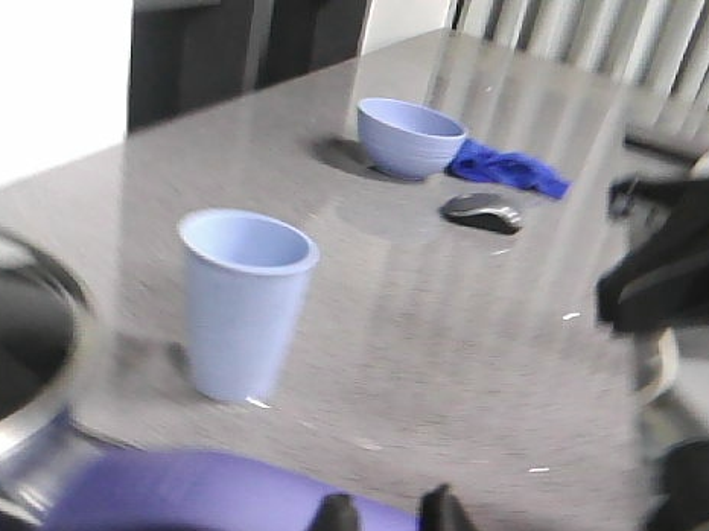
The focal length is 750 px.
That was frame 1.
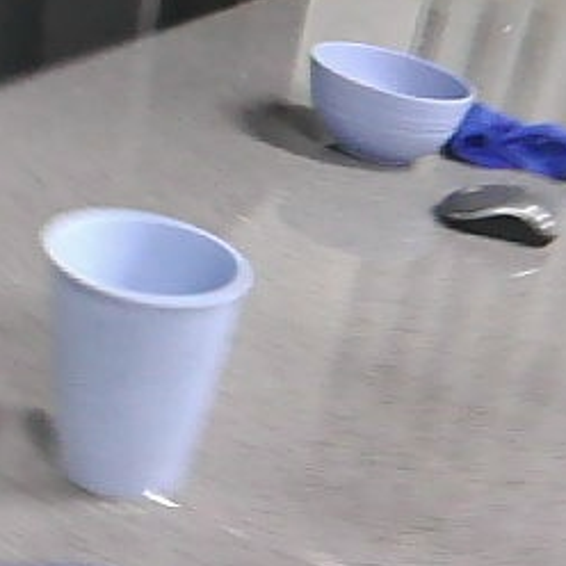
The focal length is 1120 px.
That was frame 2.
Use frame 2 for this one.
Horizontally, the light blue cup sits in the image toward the left.
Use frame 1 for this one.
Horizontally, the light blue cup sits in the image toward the left.
